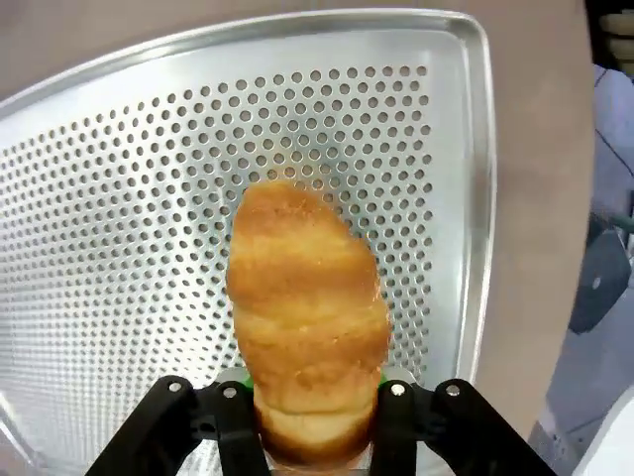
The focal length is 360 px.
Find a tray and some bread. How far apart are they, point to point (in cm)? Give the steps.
Tray: pixel (133, 153), depth ~ 15.1 cm
Bread: pixel (311, 311), depth ~ 9.1 cm
Difference across the image ~ 10.5 cm
Depth difference = 15.1 - 9.1 = 6.0 cm
Total distance = sqrt(difference across the image**2 + depth difference**2) = sqrt(10.5**2 + 6.0**2) = 12.1 cm
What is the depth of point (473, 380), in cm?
20.1
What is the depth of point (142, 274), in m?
0.173
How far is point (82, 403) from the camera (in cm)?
20.6
